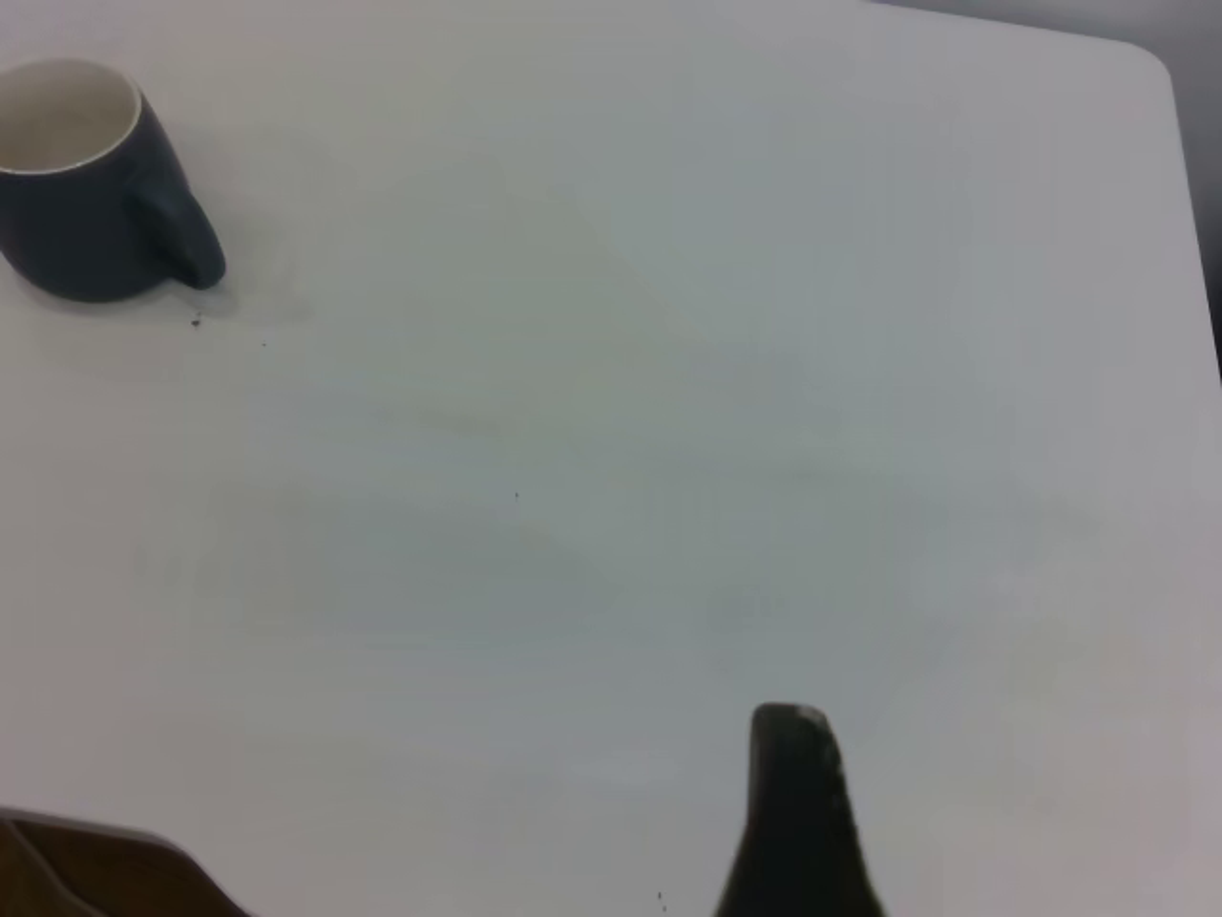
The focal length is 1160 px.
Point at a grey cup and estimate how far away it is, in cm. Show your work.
Position in the image: (86, 182)
Endpoints: (112, 69), (112, 300)
Apparent size = 300 - 69 = 231 px
True size ≈ 10.8 cm
Depth = focal length * true size / apparent size = 1160 * 10.8 / 231 = 54.2 cm
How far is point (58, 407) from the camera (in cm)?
54.8
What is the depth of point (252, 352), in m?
0.571
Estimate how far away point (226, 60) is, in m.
0.677
